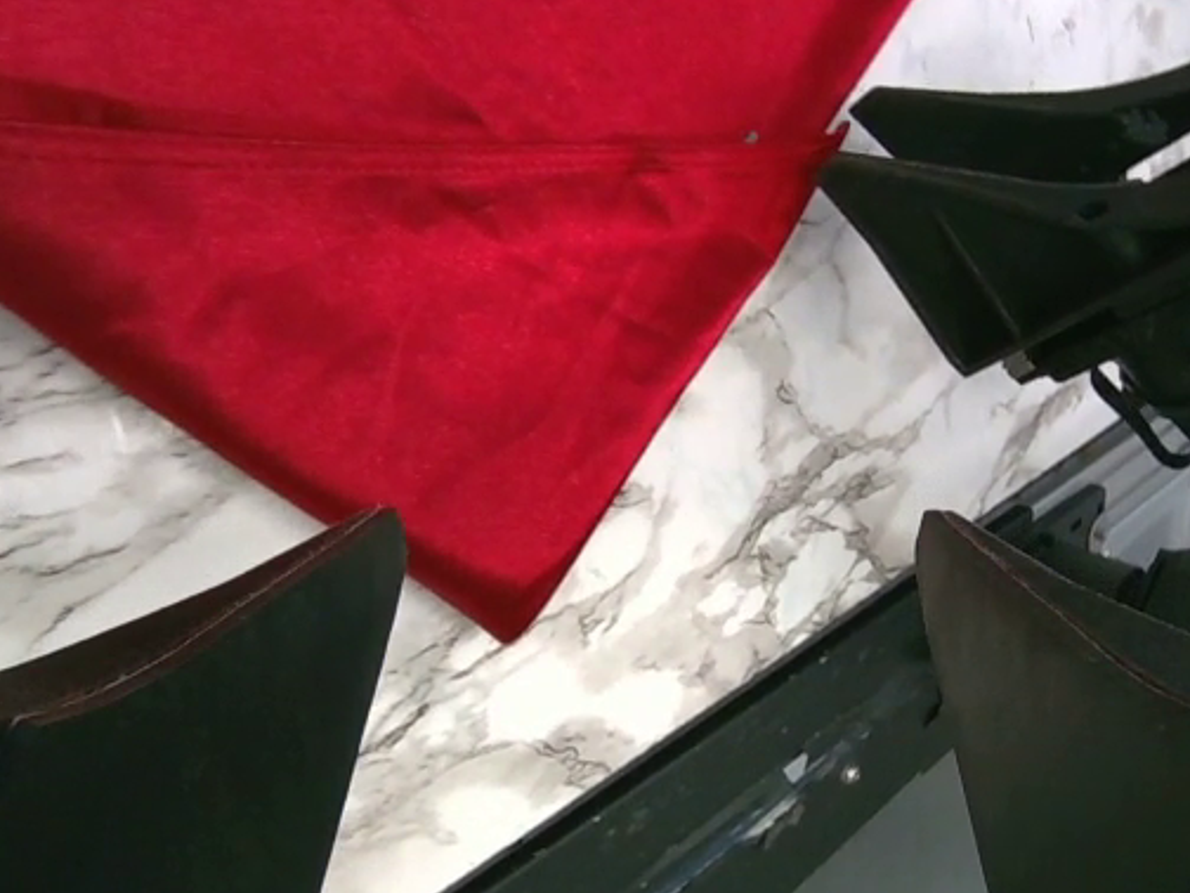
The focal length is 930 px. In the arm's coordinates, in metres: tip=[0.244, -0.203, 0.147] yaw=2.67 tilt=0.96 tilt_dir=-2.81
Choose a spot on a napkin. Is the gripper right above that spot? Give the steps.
Napkin: pixel (409, 192)
Where the gripper would land: (330, 404)
Gap right in the image ≈ 0.027 m
Gap up in the image ≈ 0.052 m
Image right, in the arm's axes = (cos(yaw), sin(yaw)) = (cos(2.67), sin(2.67)) = (-0.891, 0.454)
Image up, in the arm's axes = (-sin(yaw), cos(yaw)) = (-0.454, -0.891)
Move = gap right * image right + gap up * image up = 0.027 * (-0.891, 0.454) + 0.052 * (-0.454, -0.891) = (-0.048, -0.034) m
New position = tip + move = (0.244, -0.203) + (-0.048, -0.034) = (0.196, -0.237) m
Distance to move = sqrt((-0.048)^2 + (-0.034)^2) = 0.059 m
Lined up (within 0.02 m)? 0.059 >= 0.02, so no
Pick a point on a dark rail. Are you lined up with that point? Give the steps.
Dark rail: pixel (714, 832)
Where the gripper would land: (330, 404)
Gap right in the image ≈ 0.157 m
Gap up in the image ≈ -0.225 m
Image right, in the arm's axes = (cos(yaw), sin(yaw)) = (cos(2.67), sin(2.67)) = (-0.891, 0.454)
Image up, in the arm's axes = (-sin(yaw), cos(yaw)) = (-0.454, -0.891)
Move = gap right * image right + gap up * image up = 0.157 * (-0.891, 0.454) + (-0.225) * (-0.454, -0.891) = (-0.038, 0.272) m
New position = tip + move = (0.244, -0.203) + (-0.038, 0.272) = (0.206, 0.069) m
Distance to move = sqrt((-0.038)^2 + 0.272^2) = 0.275 m
Lined up (within 0.02 m)? 0.275 >= 0.02, so no
